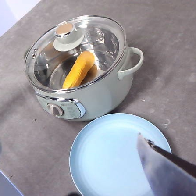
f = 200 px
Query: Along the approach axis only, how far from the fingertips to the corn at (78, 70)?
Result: 37 centimetres
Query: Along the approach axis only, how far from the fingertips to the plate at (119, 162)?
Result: 22 centimetres
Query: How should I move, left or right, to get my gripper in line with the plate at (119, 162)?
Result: right
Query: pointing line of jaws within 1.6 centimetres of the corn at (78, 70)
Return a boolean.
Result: false
